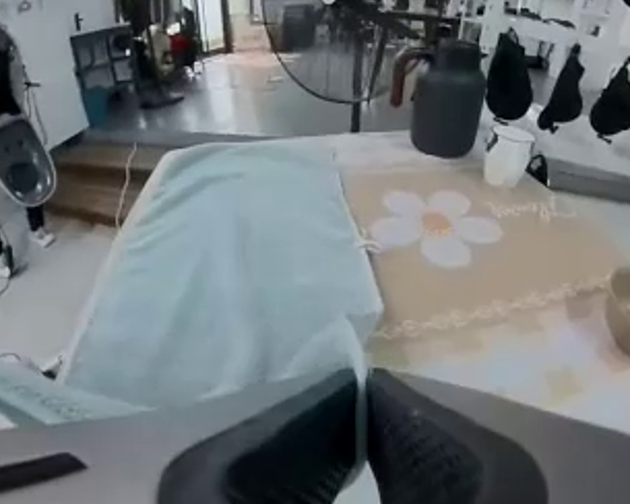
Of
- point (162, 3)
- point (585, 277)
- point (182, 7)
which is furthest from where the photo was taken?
point (182, 7)

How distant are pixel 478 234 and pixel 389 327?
0.197 meters

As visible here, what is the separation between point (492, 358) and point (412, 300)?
0.098m

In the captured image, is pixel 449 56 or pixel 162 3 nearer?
pixel 449 56

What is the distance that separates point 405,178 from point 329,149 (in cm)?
17.1

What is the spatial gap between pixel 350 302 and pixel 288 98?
2.630 m

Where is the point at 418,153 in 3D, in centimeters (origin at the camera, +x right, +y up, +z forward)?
(20.2, 19.3, 56.7)

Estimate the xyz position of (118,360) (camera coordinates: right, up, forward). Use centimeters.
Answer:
(-18.6, -10.4, 27.3)

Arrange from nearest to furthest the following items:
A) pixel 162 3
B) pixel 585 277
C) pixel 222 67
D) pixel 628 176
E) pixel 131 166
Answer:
pixel 585 277, pixel 628 176, pixel 131 166, pixel 162 3, pixel 222 67

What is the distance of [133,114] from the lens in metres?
2.500

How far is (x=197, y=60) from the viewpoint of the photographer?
357.4 centimetres

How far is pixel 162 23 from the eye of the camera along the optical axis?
9.109ft

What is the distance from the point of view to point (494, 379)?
0.772 feet

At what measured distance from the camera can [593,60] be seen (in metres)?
0.594

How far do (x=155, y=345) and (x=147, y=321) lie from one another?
0.034m

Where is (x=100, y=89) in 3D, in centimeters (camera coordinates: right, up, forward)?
(-202.0, 140.3, 239.3)

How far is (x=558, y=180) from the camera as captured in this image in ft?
2.840

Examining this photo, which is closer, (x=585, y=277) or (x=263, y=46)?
(x=585, y=277)

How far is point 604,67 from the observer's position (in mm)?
592

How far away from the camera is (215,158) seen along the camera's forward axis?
1.880 feet

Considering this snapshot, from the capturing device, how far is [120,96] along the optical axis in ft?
9.366

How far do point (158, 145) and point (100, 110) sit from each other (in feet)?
3.364

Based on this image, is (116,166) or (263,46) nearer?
(116,166)
